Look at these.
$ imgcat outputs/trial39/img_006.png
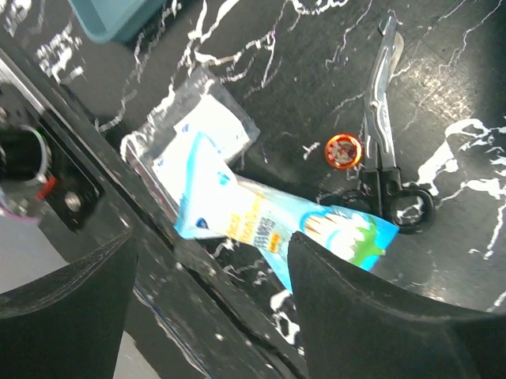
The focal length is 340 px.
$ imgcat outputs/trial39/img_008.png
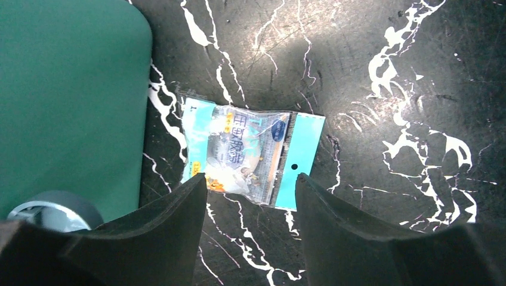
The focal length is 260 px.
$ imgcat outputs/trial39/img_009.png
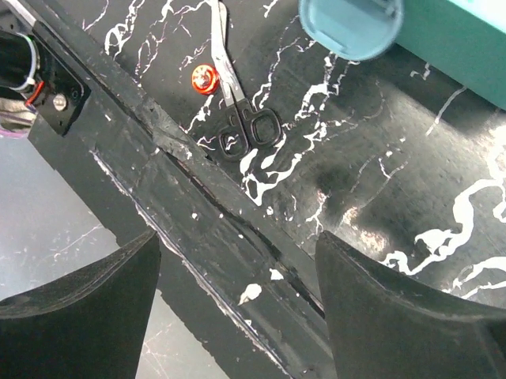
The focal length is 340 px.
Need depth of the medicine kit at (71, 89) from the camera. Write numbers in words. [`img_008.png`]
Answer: five inches
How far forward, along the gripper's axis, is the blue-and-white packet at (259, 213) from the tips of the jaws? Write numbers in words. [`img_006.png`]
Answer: three inches
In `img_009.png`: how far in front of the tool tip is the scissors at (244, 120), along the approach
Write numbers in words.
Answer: six inches
